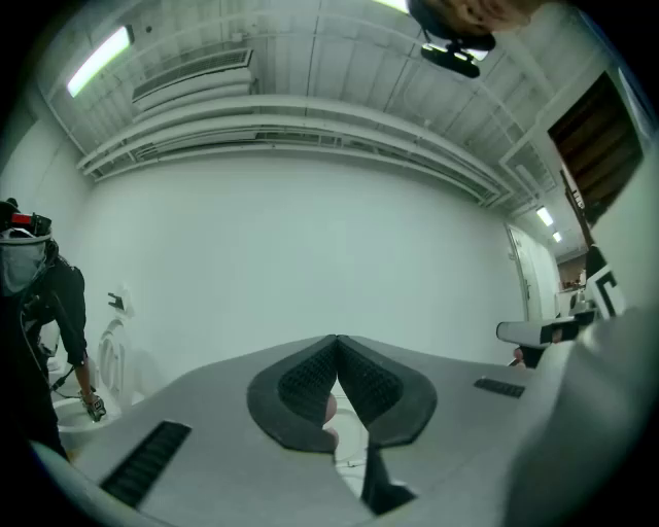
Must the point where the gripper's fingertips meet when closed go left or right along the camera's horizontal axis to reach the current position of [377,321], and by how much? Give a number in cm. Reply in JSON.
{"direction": "right", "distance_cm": 29.2}

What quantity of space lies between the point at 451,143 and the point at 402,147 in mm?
565

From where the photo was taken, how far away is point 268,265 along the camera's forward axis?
3.058ft

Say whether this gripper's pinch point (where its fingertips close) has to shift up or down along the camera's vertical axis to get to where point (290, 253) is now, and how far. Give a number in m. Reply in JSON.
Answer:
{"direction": "up", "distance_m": 0.108}

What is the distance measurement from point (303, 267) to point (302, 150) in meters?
1.221

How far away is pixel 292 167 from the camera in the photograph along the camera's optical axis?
124.9 cm

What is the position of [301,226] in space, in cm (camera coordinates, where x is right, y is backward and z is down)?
(-20.4, -106.0, -24.7)

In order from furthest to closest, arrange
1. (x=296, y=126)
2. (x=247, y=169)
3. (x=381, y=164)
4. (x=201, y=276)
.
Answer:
(x=381, y=164)
(x=247, y=169)
(x=296, y=126)
(x=201, y=276)

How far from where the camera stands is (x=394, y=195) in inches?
53.43

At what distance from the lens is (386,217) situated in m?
1.235

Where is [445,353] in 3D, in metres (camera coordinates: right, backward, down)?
(0.880, -0.925, 0.702)

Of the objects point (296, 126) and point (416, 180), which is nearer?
point (296, 126)

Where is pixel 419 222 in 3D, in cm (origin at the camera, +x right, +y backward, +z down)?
(82.4, -129.6, -36.3)

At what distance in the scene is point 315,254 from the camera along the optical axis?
1011 millimetres

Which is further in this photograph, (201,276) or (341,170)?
(341,170)

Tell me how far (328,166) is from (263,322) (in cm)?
140.7

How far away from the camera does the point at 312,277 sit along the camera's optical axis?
0.956 m

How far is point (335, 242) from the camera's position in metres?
1.067

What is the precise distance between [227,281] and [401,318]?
115.0cm

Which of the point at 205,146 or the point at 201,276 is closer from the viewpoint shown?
the point at 201,276

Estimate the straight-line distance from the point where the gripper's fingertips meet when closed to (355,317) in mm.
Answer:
872

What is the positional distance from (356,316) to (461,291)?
1.042m

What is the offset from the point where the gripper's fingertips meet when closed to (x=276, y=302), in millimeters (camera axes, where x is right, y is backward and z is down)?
(-324, -758, 182)

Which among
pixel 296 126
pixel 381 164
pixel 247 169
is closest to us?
pixel 296 126

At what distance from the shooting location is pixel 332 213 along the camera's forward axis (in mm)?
1144

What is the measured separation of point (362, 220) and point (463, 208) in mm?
1574

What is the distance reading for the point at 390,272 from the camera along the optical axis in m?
1.067
